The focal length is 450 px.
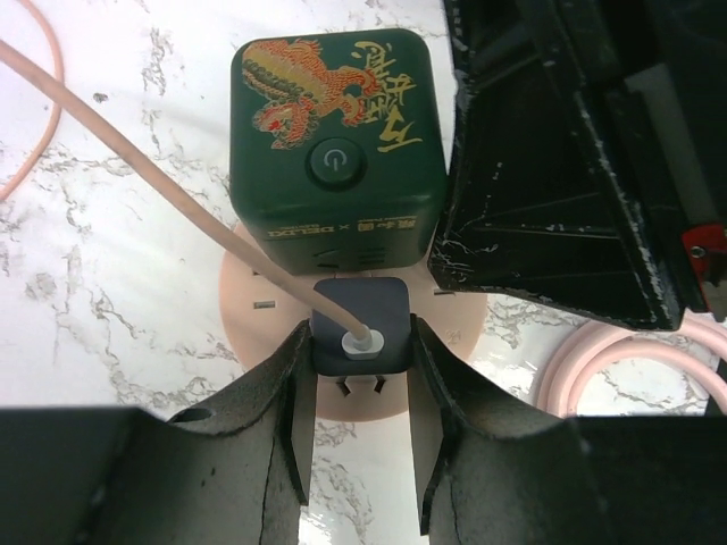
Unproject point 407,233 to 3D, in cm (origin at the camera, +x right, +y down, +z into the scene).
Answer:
(1.1, -1.2, 12.8)

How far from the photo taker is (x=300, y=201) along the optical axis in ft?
0.364

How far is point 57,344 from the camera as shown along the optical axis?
19.0 centimetres

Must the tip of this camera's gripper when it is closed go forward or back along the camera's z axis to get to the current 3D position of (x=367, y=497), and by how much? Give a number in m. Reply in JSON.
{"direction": "forward", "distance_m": 0.026}

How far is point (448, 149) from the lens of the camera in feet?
0.689

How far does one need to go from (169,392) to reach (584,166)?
0.572ft

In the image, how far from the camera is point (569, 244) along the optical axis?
0.102 meters

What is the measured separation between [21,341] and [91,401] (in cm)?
4.3

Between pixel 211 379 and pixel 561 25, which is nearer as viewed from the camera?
pixel 561 25

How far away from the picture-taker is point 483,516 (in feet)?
0.202

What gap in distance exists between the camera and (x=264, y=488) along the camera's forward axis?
71 millimetres

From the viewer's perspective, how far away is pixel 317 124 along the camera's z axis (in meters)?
0.115

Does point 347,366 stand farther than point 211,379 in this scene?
No

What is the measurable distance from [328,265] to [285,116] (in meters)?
0.051

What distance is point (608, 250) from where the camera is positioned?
0.094 m

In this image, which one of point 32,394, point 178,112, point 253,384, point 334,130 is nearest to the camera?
point 253,384

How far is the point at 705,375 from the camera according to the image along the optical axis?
185mm

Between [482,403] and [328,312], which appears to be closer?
[482,403]

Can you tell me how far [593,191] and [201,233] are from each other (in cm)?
16.5

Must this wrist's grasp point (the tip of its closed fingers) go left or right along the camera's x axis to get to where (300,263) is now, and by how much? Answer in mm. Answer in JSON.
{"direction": "left", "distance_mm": 21}

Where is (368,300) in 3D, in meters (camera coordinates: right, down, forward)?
(0.000, 0.008, 0.129)

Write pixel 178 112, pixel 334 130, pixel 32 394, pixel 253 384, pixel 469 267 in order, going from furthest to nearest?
pixel 178 112, pixel 32 394, pixel 469 267, pixel 334 130, pixel 253 384

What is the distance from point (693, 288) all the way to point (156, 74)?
241 mm

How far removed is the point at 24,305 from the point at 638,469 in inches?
9.29

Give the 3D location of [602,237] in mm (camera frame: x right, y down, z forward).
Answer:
(48, -8, 91)

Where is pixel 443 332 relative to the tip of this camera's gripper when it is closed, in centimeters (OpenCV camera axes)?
(3.1, 0.5, 2.9)

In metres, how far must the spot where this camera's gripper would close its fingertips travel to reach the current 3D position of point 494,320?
0.070
